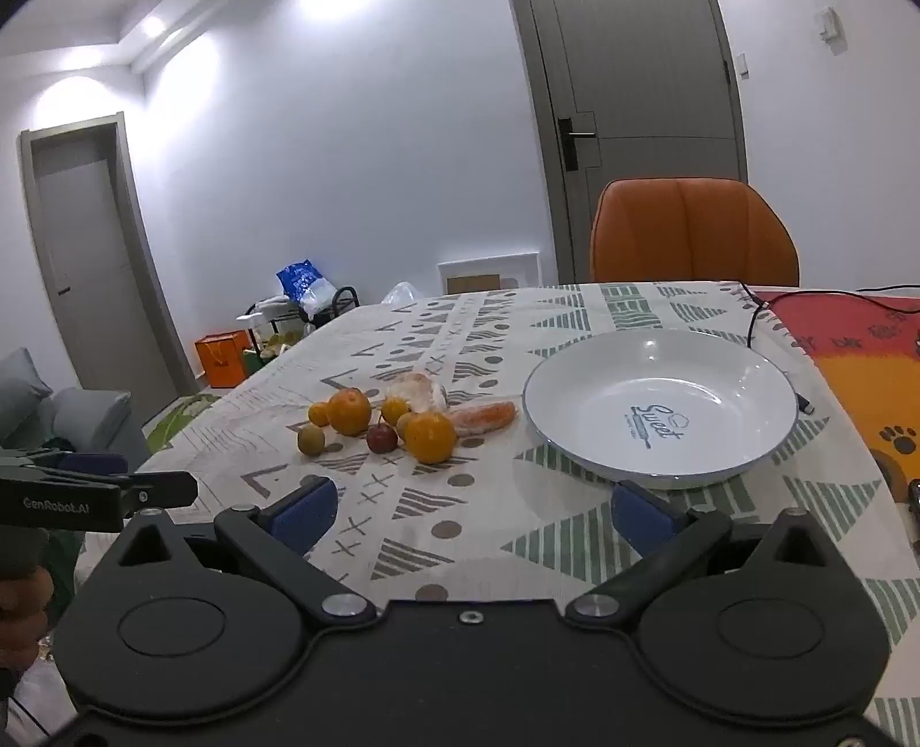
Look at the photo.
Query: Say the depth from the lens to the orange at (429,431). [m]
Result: 0.309
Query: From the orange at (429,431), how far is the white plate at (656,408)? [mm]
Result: 179
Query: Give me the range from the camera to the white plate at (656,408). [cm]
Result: 32.0
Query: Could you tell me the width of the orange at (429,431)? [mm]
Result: 39
